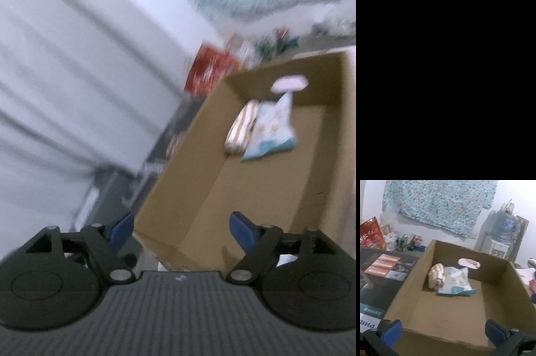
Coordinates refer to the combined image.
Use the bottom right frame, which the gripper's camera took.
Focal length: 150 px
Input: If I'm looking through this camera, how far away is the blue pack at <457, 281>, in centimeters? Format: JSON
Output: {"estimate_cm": 45.9}
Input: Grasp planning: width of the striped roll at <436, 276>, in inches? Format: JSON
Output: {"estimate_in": 2.0}
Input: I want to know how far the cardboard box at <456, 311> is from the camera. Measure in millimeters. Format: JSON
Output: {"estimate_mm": 390}
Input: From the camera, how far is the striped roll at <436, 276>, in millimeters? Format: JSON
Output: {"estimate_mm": 418}
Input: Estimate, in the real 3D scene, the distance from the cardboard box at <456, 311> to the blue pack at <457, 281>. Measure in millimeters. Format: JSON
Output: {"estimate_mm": 107}
